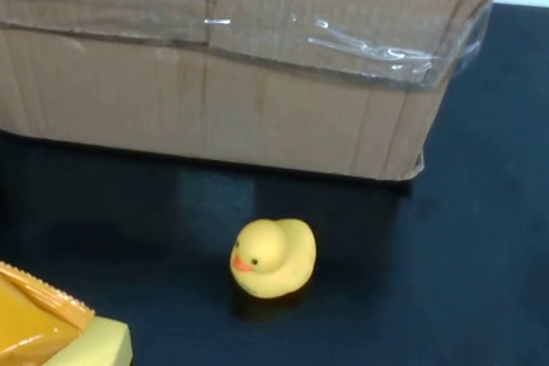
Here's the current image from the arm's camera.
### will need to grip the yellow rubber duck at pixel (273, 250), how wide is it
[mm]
49

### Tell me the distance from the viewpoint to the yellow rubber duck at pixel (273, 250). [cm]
41.5

